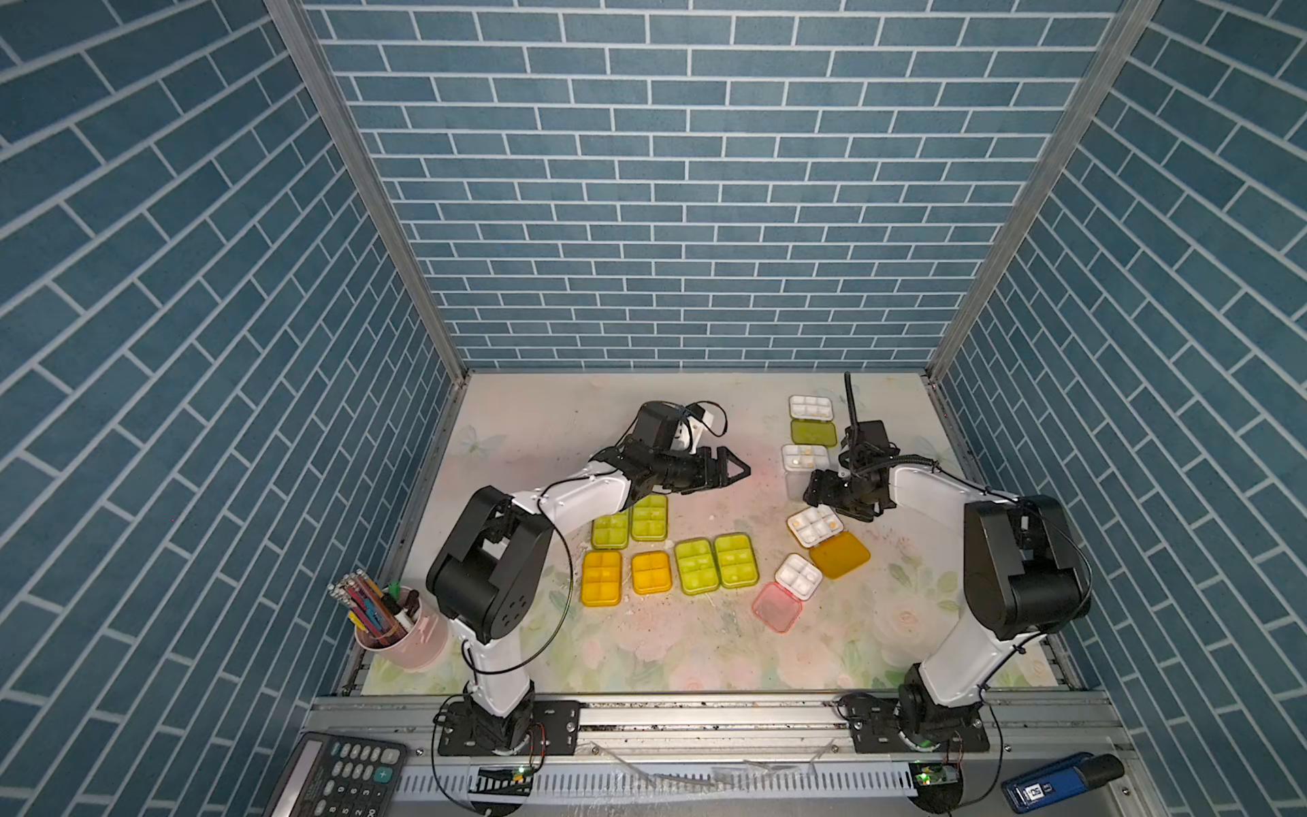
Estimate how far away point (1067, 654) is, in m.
0.869
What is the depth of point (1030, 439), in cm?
95.1
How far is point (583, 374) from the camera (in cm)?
128.2
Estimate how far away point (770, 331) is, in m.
1.180
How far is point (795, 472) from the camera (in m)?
1.043
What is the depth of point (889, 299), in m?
1.115
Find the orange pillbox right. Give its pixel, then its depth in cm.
(838, 556), 93.4 cm
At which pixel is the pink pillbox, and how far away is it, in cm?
(798, 579), 89.7 cm
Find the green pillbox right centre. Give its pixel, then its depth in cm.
(735, 553), 92.1 cm
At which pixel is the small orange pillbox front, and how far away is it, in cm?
(651, 573), 90.0 cm
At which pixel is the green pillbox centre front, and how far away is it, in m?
(699, 570), 0.898 m
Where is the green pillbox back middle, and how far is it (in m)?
(649, 511), 0.973 m
